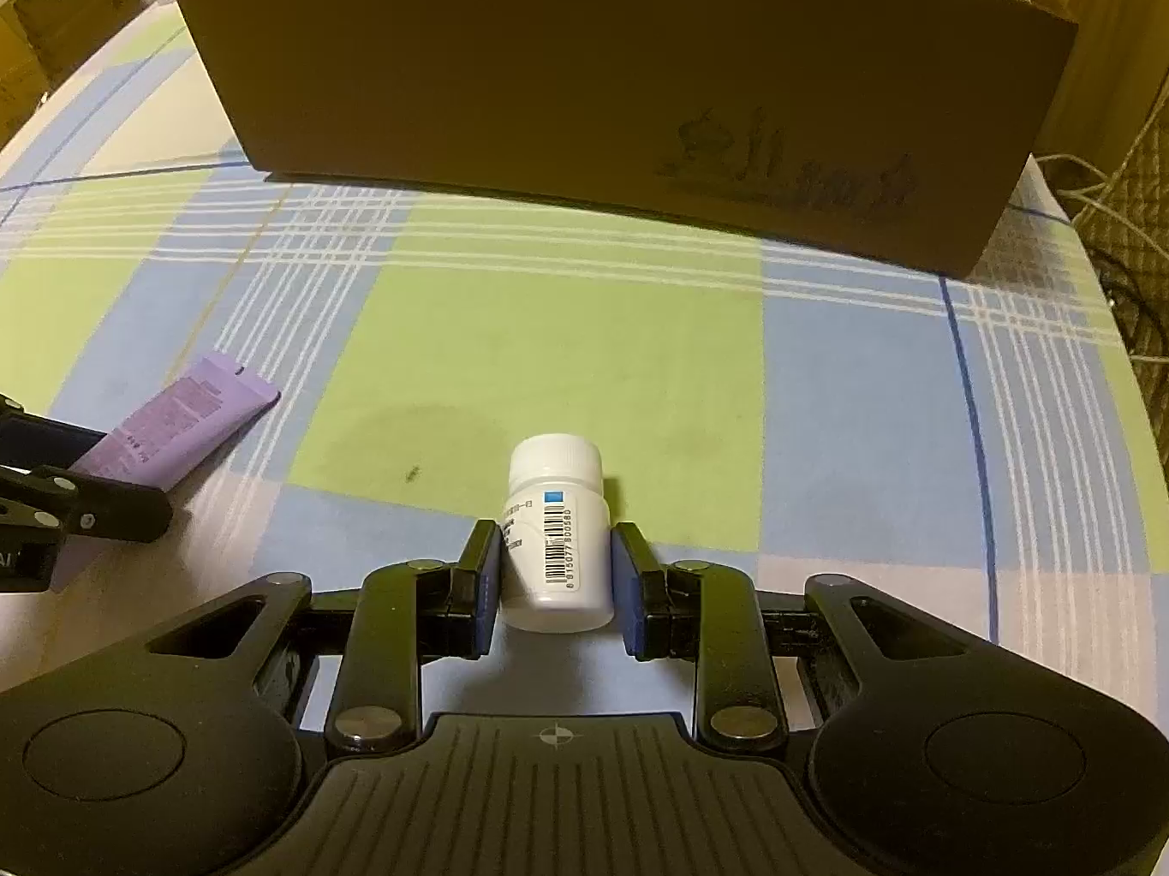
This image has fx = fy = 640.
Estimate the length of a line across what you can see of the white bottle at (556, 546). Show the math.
Actual size ≈ 4.6 cm
Opposite edges: (553, 434), (559, 633)
Apparent size = √((559 - 553)² + (633 - 434)²) = 199 px
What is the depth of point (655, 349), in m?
0.210
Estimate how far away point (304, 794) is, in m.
0.046
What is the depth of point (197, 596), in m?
0.172
